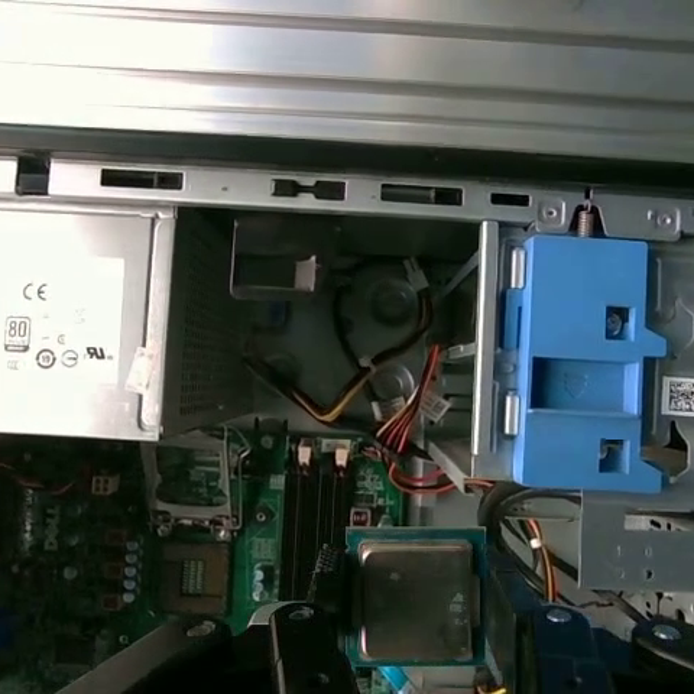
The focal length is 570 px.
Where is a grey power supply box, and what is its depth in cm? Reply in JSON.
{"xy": [67, 321], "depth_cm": 19.3}
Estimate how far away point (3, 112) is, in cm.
35.7
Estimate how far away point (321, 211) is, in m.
0.189
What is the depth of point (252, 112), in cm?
36.0
